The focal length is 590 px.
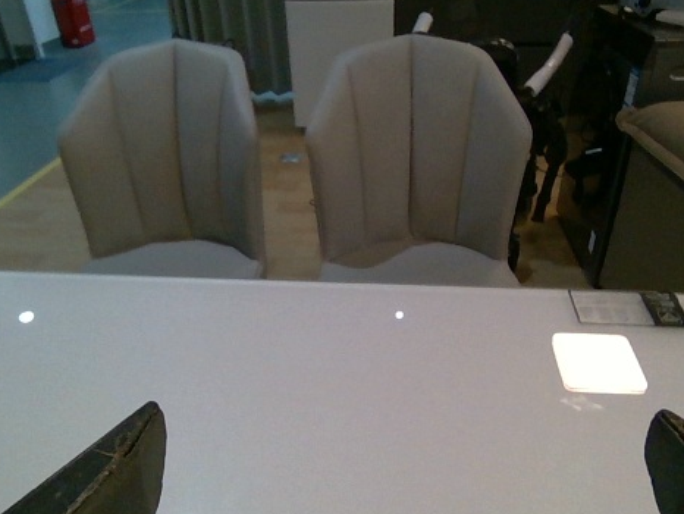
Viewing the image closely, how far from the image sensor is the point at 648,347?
0.67 metres

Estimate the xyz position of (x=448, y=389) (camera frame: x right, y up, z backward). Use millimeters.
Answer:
(114, -142, -614)

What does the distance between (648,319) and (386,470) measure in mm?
408

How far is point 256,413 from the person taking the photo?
593mm

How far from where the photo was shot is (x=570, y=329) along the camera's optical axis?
70.0 centimetres

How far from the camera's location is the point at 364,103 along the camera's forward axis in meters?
1.10

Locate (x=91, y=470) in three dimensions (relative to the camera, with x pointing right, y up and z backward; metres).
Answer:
(-0.034, -0.029, -0.079)

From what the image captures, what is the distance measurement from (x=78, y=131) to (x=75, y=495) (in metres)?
1.18

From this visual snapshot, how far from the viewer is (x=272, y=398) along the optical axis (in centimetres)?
61.3

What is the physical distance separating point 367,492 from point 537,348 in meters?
0.28

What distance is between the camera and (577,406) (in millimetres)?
587

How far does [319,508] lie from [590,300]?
46.3cm

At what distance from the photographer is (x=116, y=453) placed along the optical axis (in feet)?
0.27

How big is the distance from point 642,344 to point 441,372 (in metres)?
0.25

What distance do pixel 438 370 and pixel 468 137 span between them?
58.8 centimetres

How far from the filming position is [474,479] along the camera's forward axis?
0.51 meters

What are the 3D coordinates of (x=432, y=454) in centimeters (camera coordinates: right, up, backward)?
(8.5, -18.6, -53.7)

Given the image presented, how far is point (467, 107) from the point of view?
3.566ft
